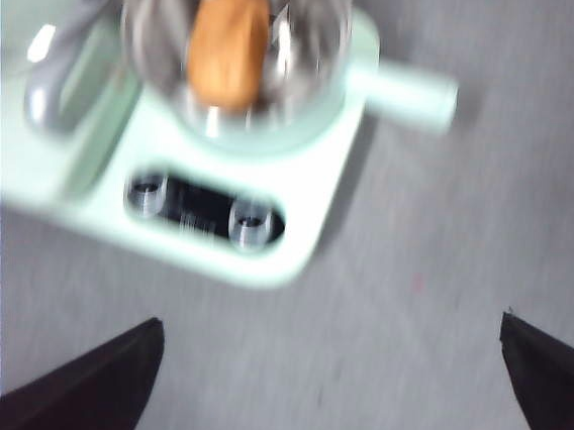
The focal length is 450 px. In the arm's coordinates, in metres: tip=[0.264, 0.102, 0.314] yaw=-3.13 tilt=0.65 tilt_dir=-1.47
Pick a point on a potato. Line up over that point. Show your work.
Potato: at (227, 44)
Spot straight below the gripper: (349, 347)
Offset right in the picture ~ -0.081 m
Offset up in the picture ~ 0.195 m
Picture right, in the arm's axes = (cos(yaw), sin(yaw)) = (cos(-3.13), sin(-3.13)) = (-1.000, -0.012)
Picture up, in the arm's axes = (-sin(yaw), cos(yaw)) = (0.012, -1.000)
Move = offset right * picture right + offset up * picture up = -0.081 * (-1.000, -0.012) + 0.195 * (0.012, -1.000) = (0.083, -0.194) m
New position = tip + move = (0.264, 0.102) + (0.083, -0.194) = (0.347, -0.092) m
Distance to move = sqrt(0.083**2 + (-0.194)**2) = 0.211 m
Lined up before the move (within 0.02 m)? 0.211 >= 0.02, so no
